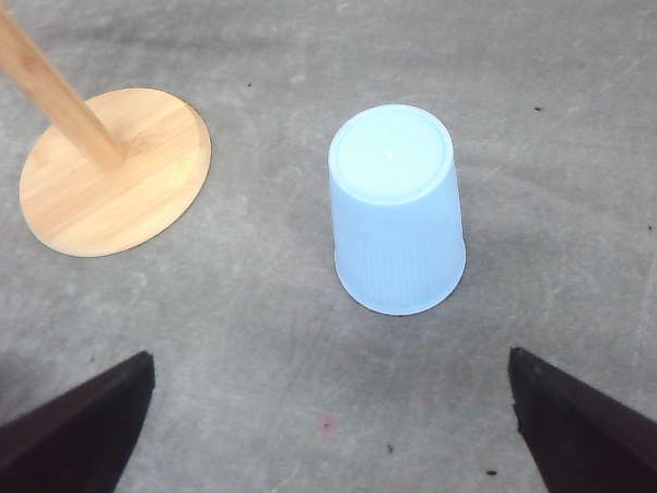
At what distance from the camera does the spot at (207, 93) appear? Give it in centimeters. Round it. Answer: 41 cm
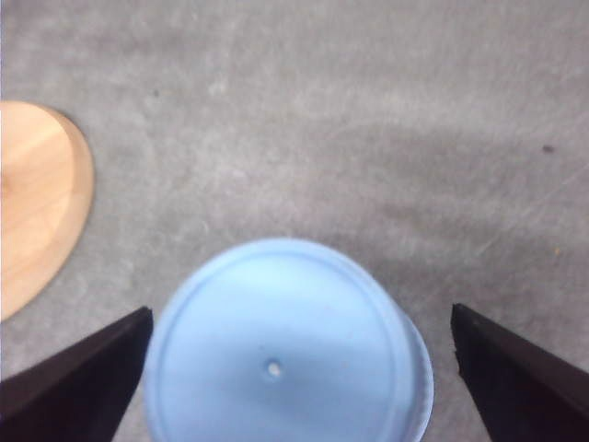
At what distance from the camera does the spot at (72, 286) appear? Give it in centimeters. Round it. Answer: 22 cm
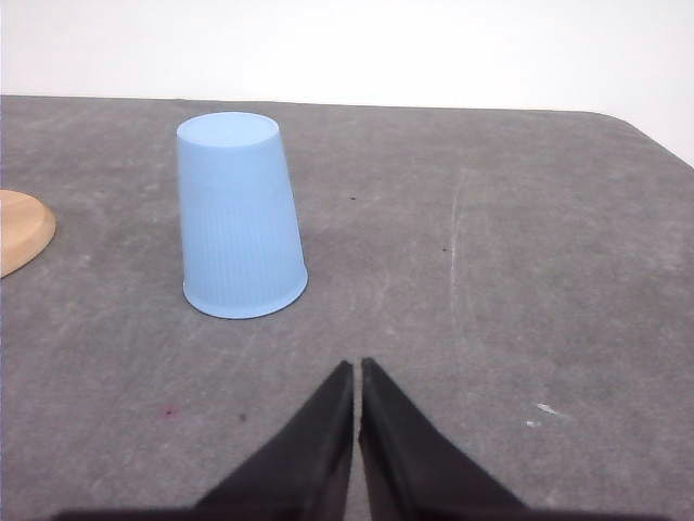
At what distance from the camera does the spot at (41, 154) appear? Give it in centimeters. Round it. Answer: 51 cm
